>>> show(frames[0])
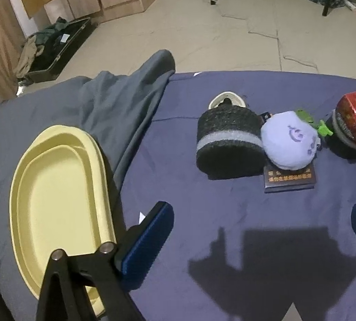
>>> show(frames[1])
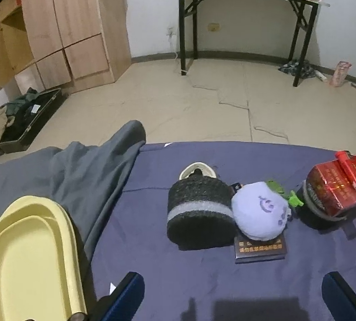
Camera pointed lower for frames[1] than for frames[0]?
no

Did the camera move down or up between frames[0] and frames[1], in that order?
up

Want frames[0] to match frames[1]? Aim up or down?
up

